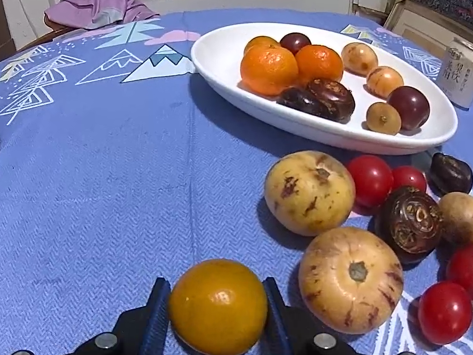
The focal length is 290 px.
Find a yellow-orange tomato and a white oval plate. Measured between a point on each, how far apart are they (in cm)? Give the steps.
Yellow-orange tomato: at (218, 308), depth ≈ 9.1 cm
White oval plate: at (218, 61), depth ≈ 24.8 cm
Difference in the image plane ≈ 17.6 cm
Depth difference = 24.8 - 9.1 = 15.7 cm
Total distance = √(difference in the image plane² + depth difference²) = √(17.6² + 15.7²) = 23.6 cm
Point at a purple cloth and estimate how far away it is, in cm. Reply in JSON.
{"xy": [98, 9], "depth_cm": 75.9}
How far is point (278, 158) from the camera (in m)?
0.18
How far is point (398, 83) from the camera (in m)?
0.22
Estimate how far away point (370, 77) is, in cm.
23.0
